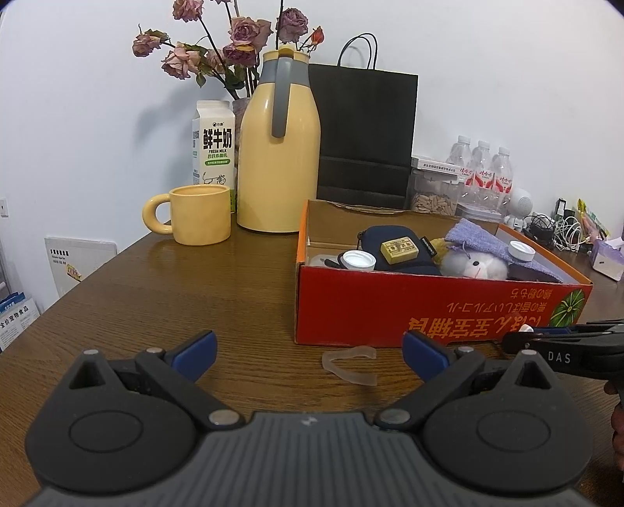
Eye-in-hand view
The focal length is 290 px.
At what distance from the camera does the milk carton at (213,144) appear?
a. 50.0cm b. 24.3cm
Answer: a.
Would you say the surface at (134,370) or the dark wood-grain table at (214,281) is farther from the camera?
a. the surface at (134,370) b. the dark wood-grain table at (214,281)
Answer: b.
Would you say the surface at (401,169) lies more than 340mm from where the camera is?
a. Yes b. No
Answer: a.
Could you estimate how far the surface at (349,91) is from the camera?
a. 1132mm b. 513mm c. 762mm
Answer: b.
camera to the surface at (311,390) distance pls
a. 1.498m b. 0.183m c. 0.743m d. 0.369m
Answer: b.
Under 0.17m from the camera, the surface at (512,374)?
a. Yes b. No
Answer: a.
